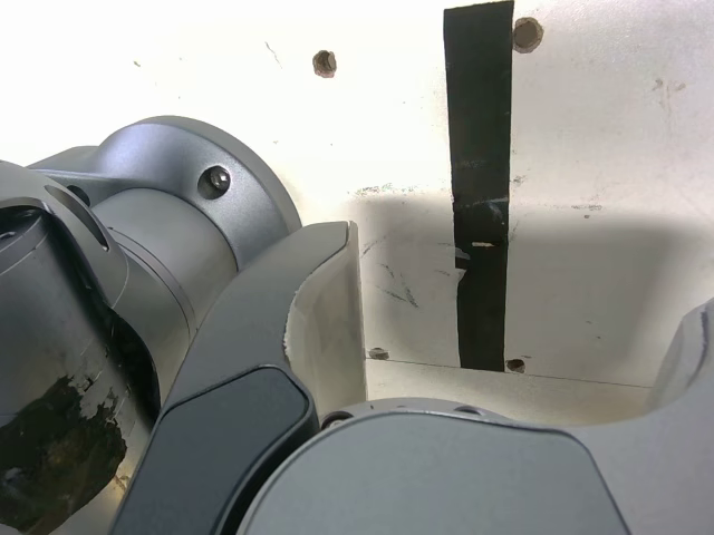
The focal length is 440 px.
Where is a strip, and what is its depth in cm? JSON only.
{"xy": [480, 188], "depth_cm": 15.9}
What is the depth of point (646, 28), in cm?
12.0
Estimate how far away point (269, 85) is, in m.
0.160
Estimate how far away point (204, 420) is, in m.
0.067
